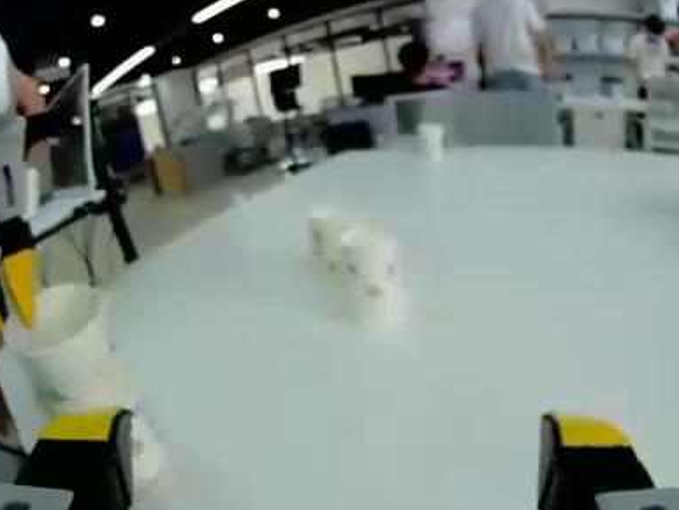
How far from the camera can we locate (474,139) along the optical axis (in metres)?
1.08

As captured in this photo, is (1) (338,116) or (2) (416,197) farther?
(1) (338,116)

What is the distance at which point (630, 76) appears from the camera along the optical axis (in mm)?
3082

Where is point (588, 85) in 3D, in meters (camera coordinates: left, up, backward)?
(-3.094, 2.091, -3.526)

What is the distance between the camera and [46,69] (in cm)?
363.6

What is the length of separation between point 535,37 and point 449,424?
2.48m

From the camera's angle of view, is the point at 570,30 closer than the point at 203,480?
No

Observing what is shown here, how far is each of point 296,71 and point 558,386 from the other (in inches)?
192.18

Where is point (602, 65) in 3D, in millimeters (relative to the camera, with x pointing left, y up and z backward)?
(-3216, 2290, -3279)

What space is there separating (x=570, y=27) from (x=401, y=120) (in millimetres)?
3328

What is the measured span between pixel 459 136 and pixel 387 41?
15.037 ft

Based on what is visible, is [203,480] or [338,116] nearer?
[203,480]

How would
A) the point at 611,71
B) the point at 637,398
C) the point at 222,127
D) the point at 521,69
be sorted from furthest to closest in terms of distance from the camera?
the point at 222,127 > the point at 611,71 > the point at 521,69 > the point at 637,398

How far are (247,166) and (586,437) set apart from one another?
215.31 inches

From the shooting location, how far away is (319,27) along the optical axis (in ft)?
16.31

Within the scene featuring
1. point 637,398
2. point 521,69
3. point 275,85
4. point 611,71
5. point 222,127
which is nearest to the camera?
point 637,398

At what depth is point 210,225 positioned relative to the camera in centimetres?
77.6

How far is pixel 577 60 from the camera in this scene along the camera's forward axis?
3.45 m

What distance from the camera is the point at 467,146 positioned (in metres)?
1.08

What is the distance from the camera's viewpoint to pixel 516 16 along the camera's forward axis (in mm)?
1768

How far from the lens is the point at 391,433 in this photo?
23.3cm

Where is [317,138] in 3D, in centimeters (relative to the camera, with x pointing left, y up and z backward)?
(30.0, 162.2, -500.8)

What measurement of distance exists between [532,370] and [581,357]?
0.151 ft
